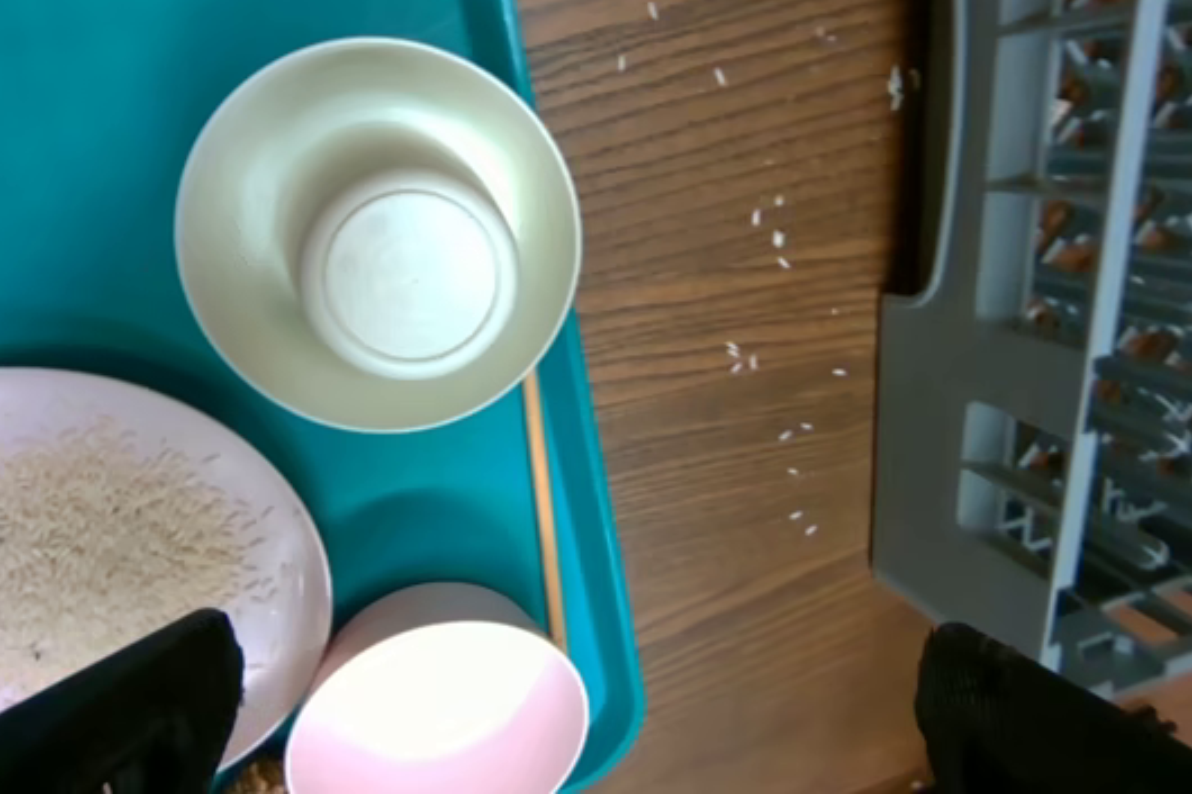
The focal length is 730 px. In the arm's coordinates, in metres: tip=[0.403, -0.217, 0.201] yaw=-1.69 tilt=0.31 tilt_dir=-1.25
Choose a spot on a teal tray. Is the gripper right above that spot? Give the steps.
Teal tray: pixel (43, 88)
Where the gripper would land: (459, 383)
Gap right in the image ≈ -0.113 m
Gap up in the image ≈ 0.077 m
Image right, in the arm's axes = (cos(yaw), sin(yaw)) = (cos(-1.69), sin(-1.69)) = (-0.119, -0.993)
Image up, in the arm's axes = (-sin(yaw), cos(yaw)) = (0.993, -0.119)
Move = gap right × image right + gap up × image up = -0.113 × (-0.119, -0.993) + 0.077 × (0.993, -0.119) = (0.090, 0.103) m
New position = tip + move = (0.403, -0.217) + (0.090, 0.103) = (0.493, -0.114) m
Distance to move = √(0.090² + 0.103²) = 0.137 m
Lined up (within 0.02 m)? 0.137 ≥ 0.02, so no
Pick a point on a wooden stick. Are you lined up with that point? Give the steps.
Wooden stick: pixel (543, 466)
Where the gripper would land: (459, 383)
Gap right in the image ≈ 0.044 m
Gap up in the image ≈ -0.066 m
Image right, in the arm's axes = (cos(yaw), sin(yaw)) = (cos(-1.69), sin(-1.69)) = (-0.119, -0.993)
Image up, in the arm's axes = (-sin(yaw), cos(yaw)) = (0.993, -0.119)
Move = gap right × image right + gap up × image up = 0.044 × (-0.119, -0.993) + (-0.066) × (0.993, -0.119) = (-0.071, -0.036) m
New position = tip + move = (0.403, -0.217) + (-0.071, -0.036) = (0.332, -0.253) m
Distance to move = √((-0.071)² + (-0.036)²) = 0.080 m
Lined up (within 0.02 m)? 0.080 ≥ 0.02, so no
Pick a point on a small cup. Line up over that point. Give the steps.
Small cup: pixel (448, 707)
Where the gripper would land: (459, 383)
Gap right in the image ≈ -0.001 m
Gap up in the image ≈ -0.185 m
Image right, in the arm's axes = (cos(yaw), sin(yaw)) = (cos(-1.69), sin(-1.69)) = (-0.119, -0.993)
Image up, in the arm's axes = (-sin(yaw), cos(yaw)) = (0.993, -0.119)
Move = gap right × image right + gap up × image up = -0.001 × (-0.119, -0.993) + (-0.185) × (0.993, -0.119) = (-0.184, 0.023) m
New position = tip + move = (0.403, -0.217) + (-0.184, 0.023) = (0.219, -0.194) m
Distance to move = √((-0.184)² + 0.023²) = 0.185 m
Lined up before moving (within 0.02 m)? 0.185 ≥ 0.02, so no
